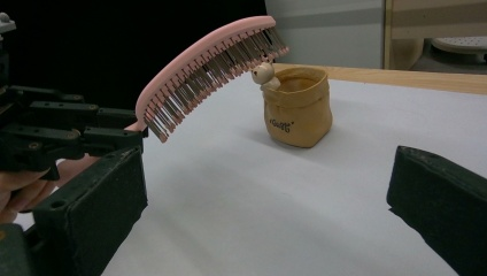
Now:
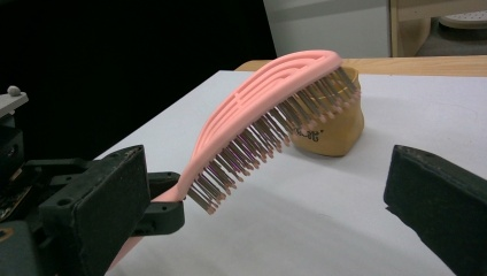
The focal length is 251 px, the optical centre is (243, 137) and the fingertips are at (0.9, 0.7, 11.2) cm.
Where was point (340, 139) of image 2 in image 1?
[308, 132]
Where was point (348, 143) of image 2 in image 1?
[316, 136]
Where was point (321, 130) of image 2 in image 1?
[291, 122]
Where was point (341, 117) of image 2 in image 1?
[310, 112]
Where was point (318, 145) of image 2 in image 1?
[289, 136]
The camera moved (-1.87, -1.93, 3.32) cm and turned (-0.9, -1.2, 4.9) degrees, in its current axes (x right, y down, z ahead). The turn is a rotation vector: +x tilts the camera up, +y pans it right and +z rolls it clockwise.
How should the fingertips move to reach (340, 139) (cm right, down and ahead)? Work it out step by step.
In image 1: (308, 132)
Lens distortion: small
Corrected for the turn = (308, 132) rotated by (0.9, 1.2, -4.9) degrees = (313, 122)
Shift in x = 313 − 340 = -27 px
Pixels from centre = 313 − 243 = 70 px
Depth = (focal length × move right − pixels from centre × move ahead) / shift = (251 × (-1.87) − 70 × 3.32) / (-27) = (-469.37 − 232.4) / (-27) = -701.77 / (-27) = 26.0 cm
Right of the camera ≈ 10.2 cm
Down from the camera ≈ 0.2 cm
From the fingertips = (right, down, depth) − fingertips = (10.2, 0.2, 26.0) − (0.9, 0.7, 11.2) = (9.3, -0.5, 14.8) cm
Between the fingers? no
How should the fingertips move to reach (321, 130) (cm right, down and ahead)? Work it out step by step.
In image 1: (291, 122)
Lens distortion: small
Corrected for the turn = (291, 122) rotated by (0.9, 1.2, -4.9) degrees = (295, 114)
Shift in x = 295 − 321 = -26 px
Pixels from centre = 295 − 243 = 52 px
Depth = (focal length × move right − pixels from centre × move ahead) / shift = (251 × (-1.87) − 52 × 3.32) / (-26) = (-469.37 − 172.64) / (-26) = -642.01 / (-26) = 24.7 cm
Right of the camera = (x − centre x) × depth / focal length = (321 − 243) × 24.7 / 251 = 7.7 cm
Down from the camera = (y − centre y) × depth / focal length = (130 − 137) × 24.7 / 251 = -0.7 cm
From the fingertips = (right, down, depth) − fingertips = (7.7, -0.7, 24.7) − (0.9, 0.7, 11.2) = (6.8, -1.4, 13.5) cm
Between the fingers? no
